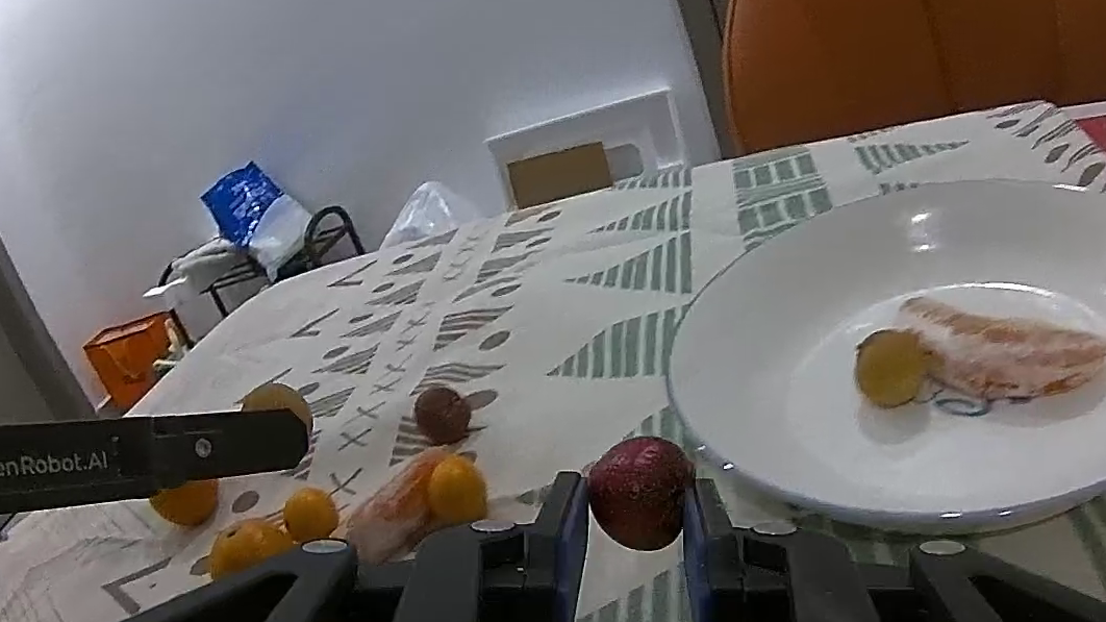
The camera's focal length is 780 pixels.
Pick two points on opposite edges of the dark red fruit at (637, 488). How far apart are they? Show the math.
Physical size ≈ 2.1 cm
Opposite edges: (624, 546), (650, 437)
Size in the image = √((650 − 624)² + (546 − 437)²) = 112 px
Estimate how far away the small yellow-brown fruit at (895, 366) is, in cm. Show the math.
Physical size ≈ 2.8 cm
Opposite edges: (895, 329), (895, 407)
Size in the image = 407 − 329 = 78 px
Distance from the camera = focal length × physical size ÷ size in the image = 780 × 2.8 ÷ 78 = 28.0 cm
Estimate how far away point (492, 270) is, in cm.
51.4
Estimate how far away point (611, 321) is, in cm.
38.5
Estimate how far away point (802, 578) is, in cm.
8.5
